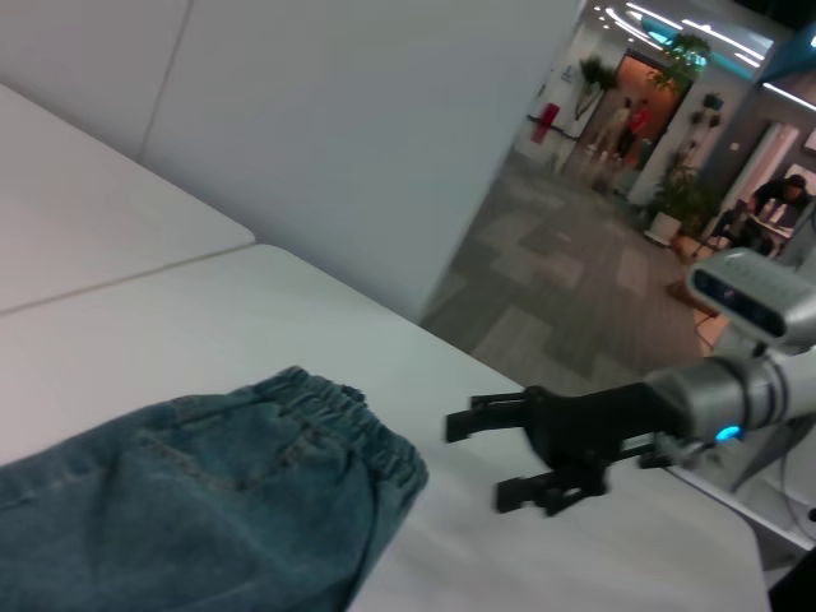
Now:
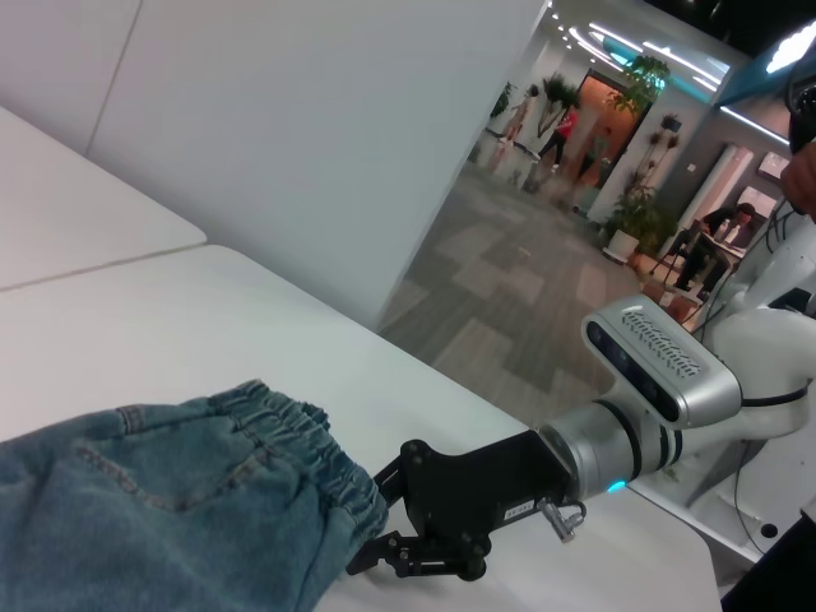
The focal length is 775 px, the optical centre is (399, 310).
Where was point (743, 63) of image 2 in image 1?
[787, 37]
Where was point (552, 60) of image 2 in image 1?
[589, 41]
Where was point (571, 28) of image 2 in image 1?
[608, 8]
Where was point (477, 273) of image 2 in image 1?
[516, 260]
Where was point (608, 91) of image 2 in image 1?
[648, 70]
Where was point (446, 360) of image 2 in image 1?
[485, 349]
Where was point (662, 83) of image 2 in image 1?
[703, 61]
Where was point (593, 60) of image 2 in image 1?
[631, 40]
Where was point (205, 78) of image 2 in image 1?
[250, 83]
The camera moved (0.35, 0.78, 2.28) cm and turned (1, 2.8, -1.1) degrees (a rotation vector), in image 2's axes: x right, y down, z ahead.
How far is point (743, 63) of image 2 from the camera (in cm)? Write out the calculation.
In image 1: (787, 37)
Lens distortion: small
With the camera's turn undone = (787, 37) rotated by (-1, -2.8, 1.1) degrees = (743, 65)
Parallax in y = 65 - 63 = 2 px, too small to triangulate
Depth by eye ≈ 524.1 cm
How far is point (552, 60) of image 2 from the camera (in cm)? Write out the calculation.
In image 1: (589, 41)
Lens distortion: small
With the camera's turn undone = (589, 41) rotated by (-1, -2.8, 1.1) degrees = (553, 62)
Parallax in y = 62 - 60 = 2 px, too small to triangulate
Depth by eye ≈ 559.1 cm
